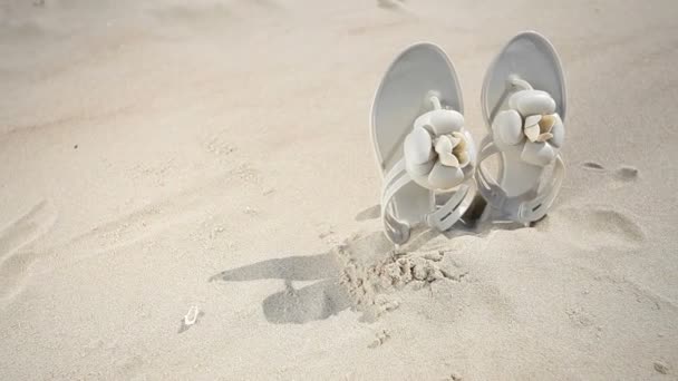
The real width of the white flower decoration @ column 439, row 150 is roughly 7.4 cm.
